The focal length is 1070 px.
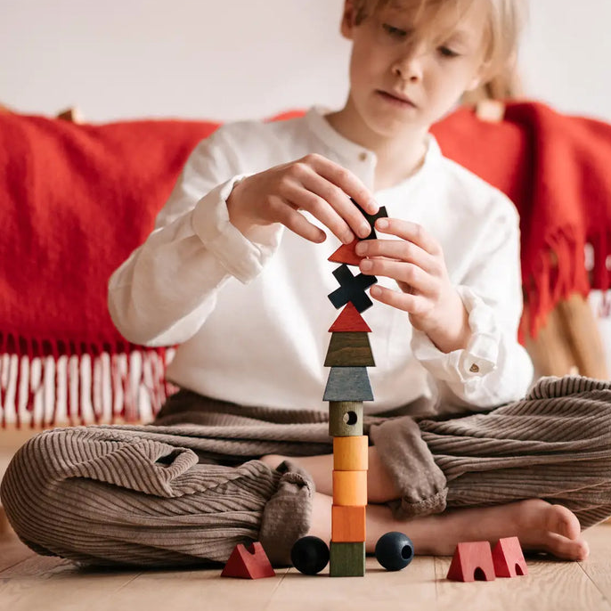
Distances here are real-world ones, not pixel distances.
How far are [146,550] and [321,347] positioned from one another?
13.4 inches

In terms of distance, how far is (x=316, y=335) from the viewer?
1.25 meters

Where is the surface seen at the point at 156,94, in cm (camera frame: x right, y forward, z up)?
(-38, 269, 53)

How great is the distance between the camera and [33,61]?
2.70 m

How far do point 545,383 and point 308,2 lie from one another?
1793 mm

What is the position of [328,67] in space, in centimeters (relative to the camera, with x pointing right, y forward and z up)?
(6, 272, 61)

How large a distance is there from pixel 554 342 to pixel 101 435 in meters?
1.01

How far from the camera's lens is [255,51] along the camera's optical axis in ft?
8.91

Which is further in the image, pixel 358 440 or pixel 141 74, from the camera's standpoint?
pixel 141 74

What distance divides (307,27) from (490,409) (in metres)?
1.74

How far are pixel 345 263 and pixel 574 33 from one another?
1899mm

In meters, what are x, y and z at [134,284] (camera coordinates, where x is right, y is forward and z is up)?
(-0.18, 1.14, 0.02)

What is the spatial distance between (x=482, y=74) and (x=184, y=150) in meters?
0.51

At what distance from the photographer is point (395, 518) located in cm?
111

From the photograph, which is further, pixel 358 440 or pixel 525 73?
pixel 525 73

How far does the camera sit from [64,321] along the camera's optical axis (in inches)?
60.3

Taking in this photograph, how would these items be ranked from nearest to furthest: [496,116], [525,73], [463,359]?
[463,359] < [496,116] < [525,73]

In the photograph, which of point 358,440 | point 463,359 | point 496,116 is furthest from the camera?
point 496,116

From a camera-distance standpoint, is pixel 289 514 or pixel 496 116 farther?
pixel 496 116

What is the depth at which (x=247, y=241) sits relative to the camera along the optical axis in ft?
3.36

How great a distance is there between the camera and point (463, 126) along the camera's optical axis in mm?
1683

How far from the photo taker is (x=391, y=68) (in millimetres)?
1209

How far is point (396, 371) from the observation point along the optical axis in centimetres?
126
